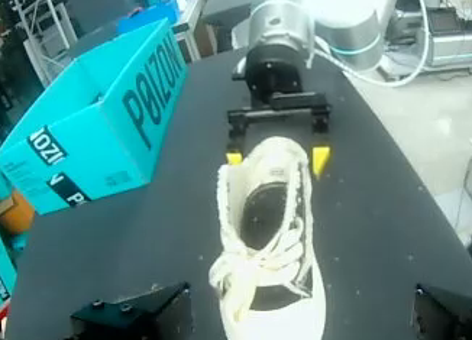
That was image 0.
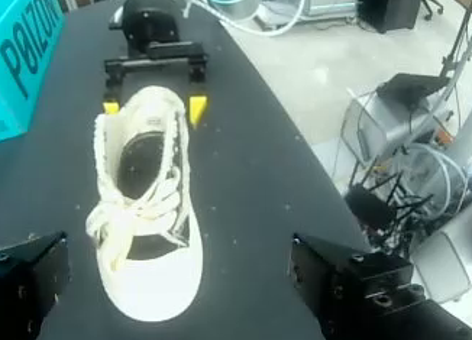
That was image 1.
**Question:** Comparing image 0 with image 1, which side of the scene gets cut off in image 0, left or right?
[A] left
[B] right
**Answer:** B

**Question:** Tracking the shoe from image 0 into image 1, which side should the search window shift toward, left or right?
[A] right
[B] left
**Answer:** B

